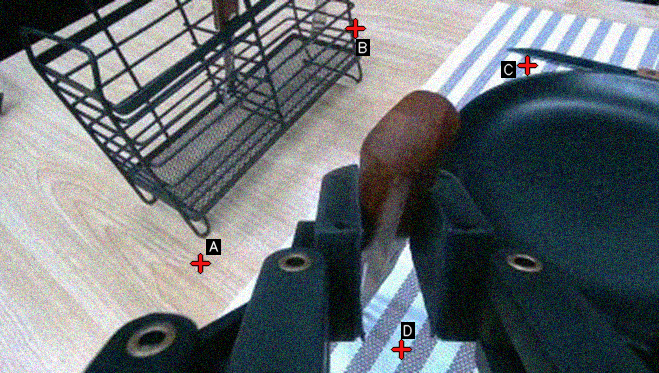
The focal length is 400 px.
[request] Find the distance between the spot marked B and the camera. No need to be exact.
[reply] Roughly 17 in from the viewpoint.
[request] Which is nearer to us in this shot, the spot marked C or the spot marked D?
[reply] The spot marked D.
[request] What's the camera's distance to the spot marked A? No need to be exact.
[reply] Close to 11 in.
